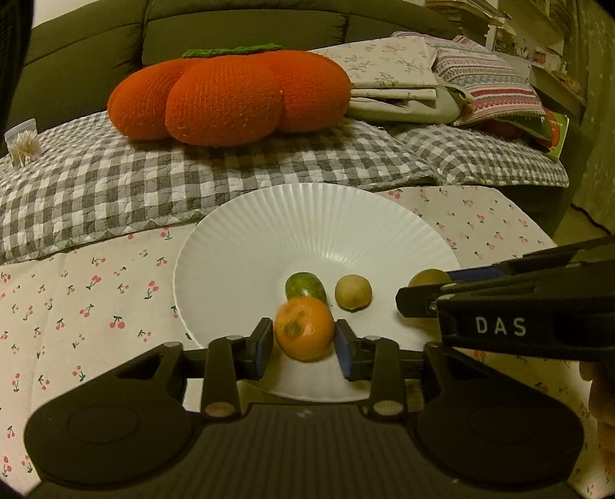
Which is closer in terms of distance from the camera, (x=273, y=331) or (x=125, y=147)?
(x=273, y=331)

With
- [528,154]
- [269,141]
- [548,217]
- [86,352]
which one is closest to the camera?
[86,352]

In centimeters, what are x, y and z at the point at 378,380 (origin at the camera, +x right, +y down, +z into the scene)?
(2.1, 3.5, 7.5)

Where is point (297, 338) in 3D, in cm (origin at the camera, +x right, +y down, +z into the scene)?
(-0.3, 3.9, 13.8)

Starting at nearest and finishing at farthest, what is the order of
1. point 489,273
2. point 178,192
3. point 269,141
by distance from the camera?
point 489,273 → point 178,192 → point 269,141

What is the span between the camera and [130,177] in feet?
0.87

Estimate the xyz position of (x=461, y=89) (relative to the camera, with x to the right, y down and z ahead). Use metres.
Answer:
(0.313, -0.334, 0.430)

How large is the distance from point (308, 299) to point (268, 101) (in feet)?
0.73

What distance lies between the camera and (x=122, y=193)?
25.7cm

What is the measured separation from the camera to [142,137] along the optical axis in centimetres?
27.6

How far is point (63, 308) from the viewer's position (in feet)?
0.63

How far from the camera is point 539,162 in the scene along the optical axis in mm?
487

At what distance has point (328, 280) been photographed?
0.23 m

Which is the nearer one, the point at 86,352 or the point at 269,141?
the point at 86,352

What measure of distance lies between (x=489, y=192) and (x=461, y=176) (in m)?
0.05

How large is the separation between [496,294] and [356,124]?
426 millimetres

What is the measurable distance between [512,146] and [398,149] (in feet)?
1.28

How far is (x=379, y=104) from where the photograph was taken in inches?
18.53

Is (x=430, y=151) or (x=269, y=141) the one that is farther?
(x=430, y=151)

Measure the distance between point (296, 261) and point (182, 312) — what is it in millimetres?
112

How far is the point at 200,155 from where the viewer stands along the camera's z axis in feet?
0.98

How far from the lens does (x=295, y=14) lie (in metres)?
0.58

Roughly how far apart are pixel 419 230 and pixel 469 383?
19.4 centimetres
